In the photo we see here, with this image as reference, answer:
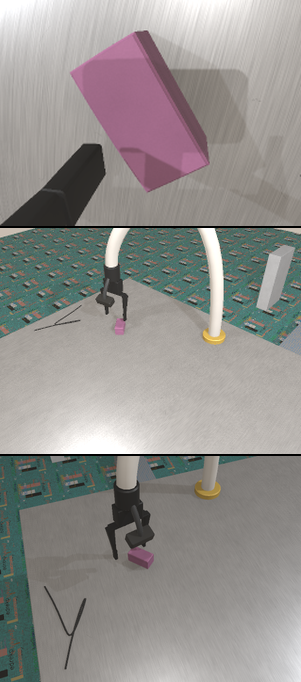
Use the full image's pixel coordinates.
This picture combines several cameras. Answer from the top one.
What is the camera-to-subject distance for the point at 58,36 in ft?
0.50

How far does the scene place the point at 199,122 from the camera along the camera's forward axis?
155 millimetres

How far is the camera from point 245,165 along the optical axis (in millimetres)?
159

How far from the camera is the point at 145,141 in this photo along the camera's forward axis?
123 millimetres

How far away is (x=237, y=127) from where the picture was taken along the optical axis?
0.500ft

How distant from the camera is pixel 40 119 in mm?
169

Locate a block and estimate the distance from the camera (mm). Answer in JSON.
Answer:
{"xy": [143, 110], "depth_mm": 119}

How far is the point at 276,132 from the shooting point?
150 mm
